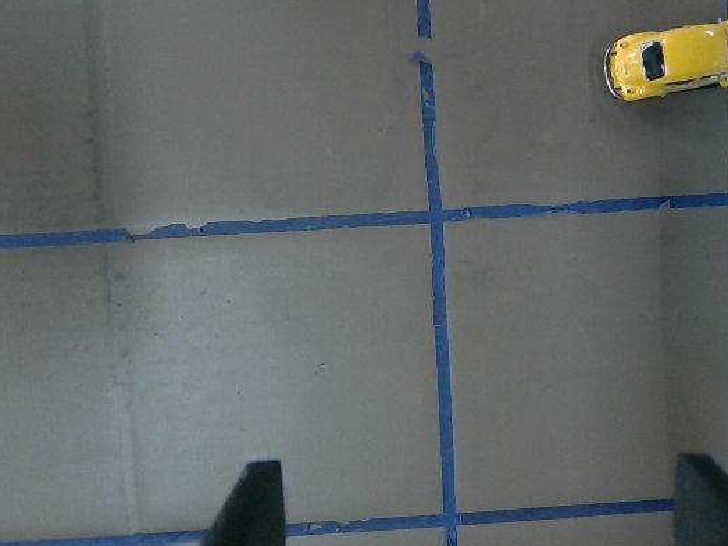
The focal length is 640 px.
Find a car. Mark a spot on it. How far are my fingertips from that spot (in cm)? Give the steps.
Where the fingertips would meet: at (475, 477), depth ≈ 16.0 cm
Car: at (724, 53), depth ≈ 45.3 cm
Ahead = object depth − fingertip depth = 45.3 − 16.0 = 29.3 cm
Right of the fingertips ≈ 19.6 cm
Down from the fingertips ≈ -18.9 cm
Distance = √(ahead² + right² + down²) = √(29.3² + 19.6² + (-18.9)²) = 40.0 cm
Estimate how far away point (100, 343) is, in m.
0.493
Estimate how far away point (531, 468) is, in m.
0.509
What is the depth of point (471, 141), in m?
0.492
